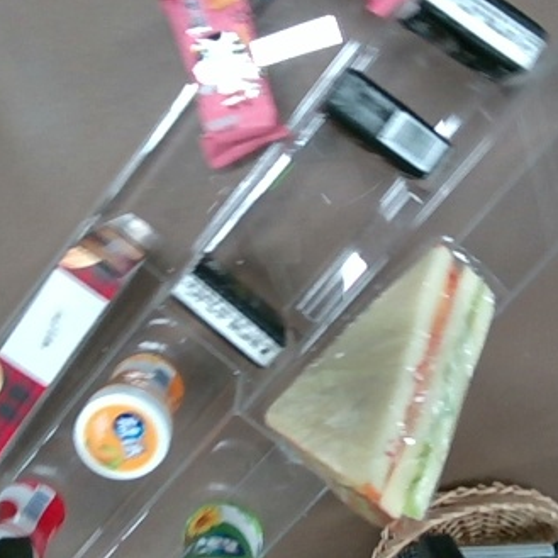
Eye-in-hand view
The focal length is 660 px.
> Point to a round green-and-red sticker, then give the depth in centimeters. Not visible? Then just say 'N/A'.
N/A
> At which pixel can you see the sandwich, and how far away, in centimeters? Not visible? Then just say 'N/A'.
<394, 387>, 31.3 cm
